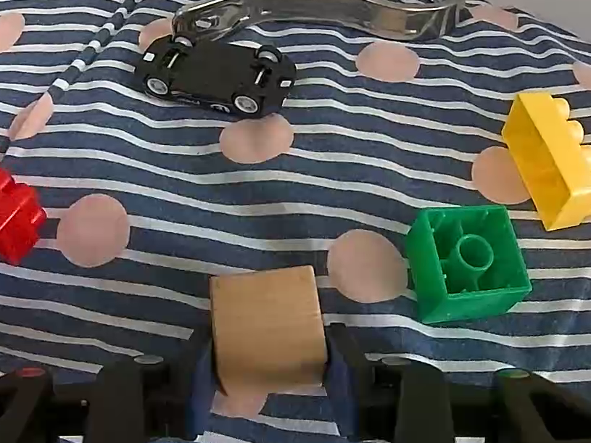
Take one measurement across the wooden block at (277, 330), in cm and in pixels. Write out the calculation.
Physical size ~ 2.7 cm
Opposite edges: (213, 337), (323, 326)
Apparent size = sqrt((323 - 213)**2 + (337 - 326)**2) = 111 px
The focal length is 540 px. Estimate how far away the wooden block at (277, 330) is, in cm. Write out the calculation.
Depth = focal length * physical size / apparent size = 540 * 2.7 / 111 = 13.1 cm
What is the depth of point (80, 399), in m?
0.08
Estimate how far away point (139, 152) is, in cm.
19.6
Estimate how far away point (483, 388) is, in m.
0.09
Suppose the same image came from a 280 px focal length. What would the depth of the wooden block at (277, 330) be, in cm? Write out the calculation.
Depth = focal length * physical size / apparent size = 280 * 2.7 / 111 = 6.8 cm
